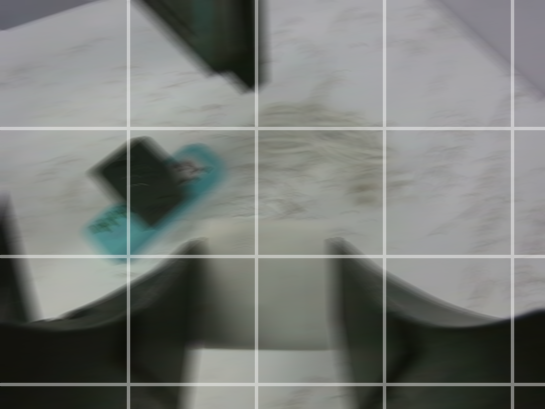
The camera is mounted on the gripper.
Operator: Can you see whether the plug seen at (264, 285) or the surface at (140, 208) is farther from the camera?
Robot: The surface at (140, 208).
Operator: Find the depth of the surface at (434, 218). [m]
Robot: 0.398 metres.
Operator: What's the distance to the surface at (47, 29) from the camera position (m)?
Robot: 0.516 metres.
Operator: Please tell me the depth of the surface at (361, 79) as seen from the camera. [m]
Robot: 0.484 metres.
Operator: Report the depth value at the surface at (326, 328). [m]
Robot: 0.129 metres.
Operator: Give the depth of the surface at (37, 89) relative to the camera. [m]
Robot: 0.468 metres.
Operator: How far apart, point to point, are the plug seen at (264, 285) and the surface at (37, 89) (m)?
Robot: 0.512 metres.
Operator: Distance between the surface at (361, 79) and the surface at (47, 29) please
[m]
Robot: 0.492 metres.
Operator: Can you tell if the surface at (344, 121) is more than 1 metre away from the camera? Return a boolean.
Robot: False
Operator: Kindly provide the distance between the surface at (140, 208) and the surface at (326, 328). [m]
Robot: 0.240 metres.
